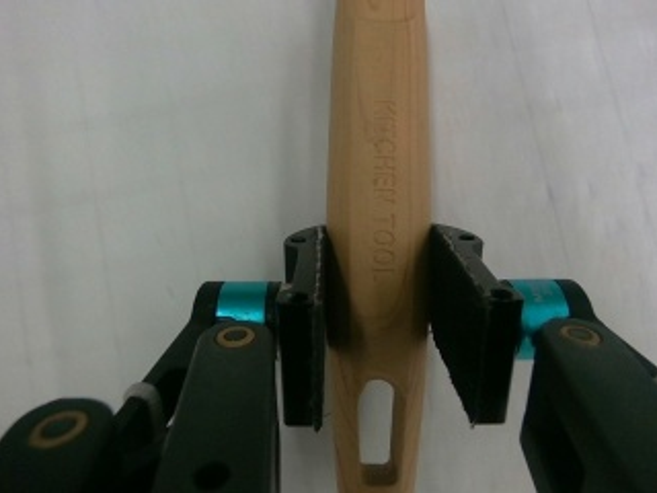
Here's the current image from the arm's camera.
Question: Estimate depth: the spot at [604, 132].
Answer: about 11.9 centimetres

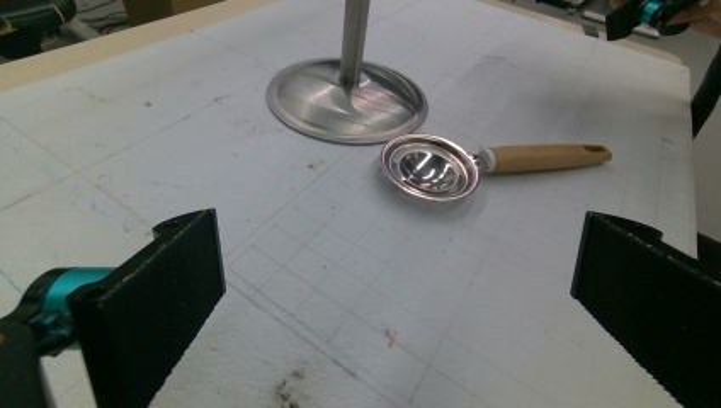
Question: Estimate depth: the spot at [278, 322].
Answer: about 18.8 centimetres

